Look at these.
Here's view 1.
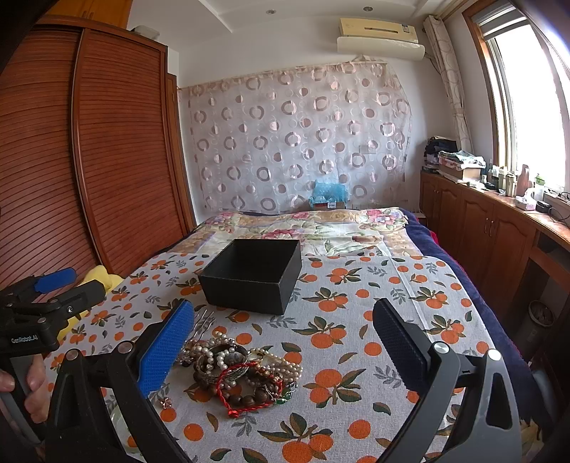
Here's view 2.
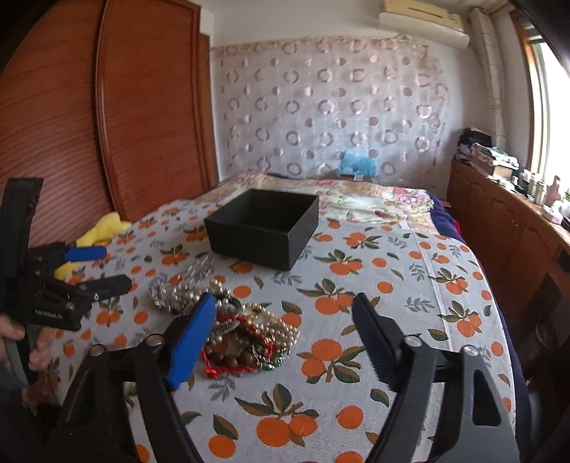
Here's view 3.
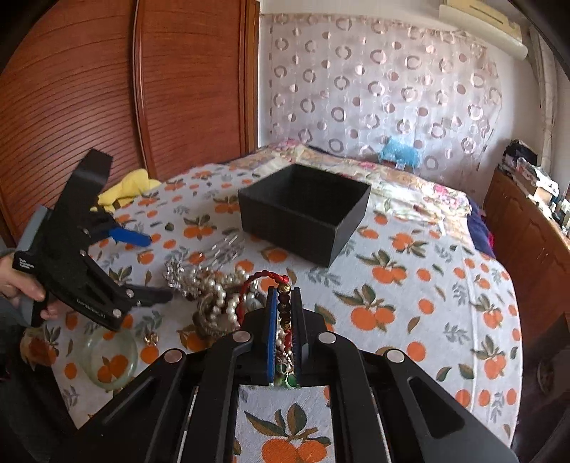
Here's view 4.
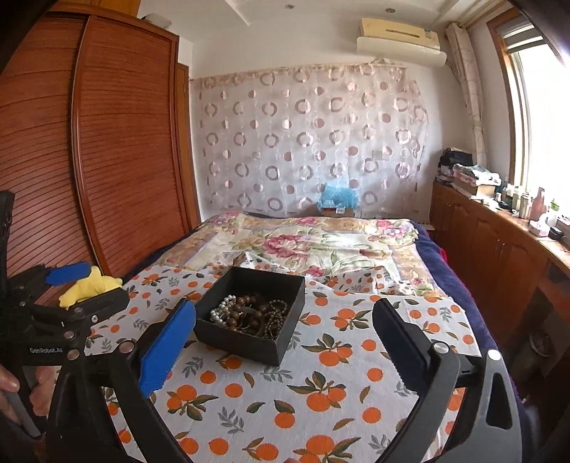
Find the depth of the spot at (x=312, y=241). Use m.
1.22 m
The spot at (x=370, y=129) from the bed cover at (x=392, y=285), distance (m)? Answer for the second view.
1.99 m
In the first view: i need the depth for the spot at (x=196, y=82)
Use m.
1.82 m
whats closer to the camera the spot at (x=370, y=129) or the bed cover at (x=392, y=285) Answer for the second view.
the bed cover at (x=392, y=285)
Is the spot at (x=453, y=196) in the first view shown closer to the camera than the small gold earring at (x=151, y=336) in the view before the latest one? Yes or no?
no
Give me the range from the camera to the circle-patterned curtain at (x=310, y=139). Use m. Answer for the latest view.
1.89 m
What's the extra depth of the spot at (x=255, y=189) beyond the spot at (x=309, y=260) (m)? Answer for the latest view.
1.17 m
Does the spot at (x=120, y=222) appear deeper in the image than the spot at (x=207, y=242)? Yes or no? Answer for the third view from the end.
yes
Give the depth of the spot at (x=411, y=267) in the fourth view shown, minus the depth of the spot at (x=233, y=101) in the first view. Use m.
-0.97 m
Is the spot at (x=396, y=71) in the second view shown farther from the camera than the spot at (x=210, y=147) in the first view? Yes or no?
no
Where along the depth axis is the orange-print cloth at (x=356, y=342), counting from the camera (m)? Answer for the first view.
0.23 m
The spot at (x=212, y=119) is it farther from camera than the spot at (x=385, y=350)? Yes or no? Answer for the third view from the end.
yes
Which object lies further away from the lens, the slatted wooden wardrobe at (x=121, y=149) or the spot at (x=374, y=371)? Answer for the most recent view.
the slatted wooden wardrobe at (x=121, y=149)
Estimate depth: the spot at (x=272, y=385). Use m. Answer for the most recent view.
0.22 m
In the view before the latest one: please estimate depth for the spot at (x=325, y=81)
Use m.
1.63 m
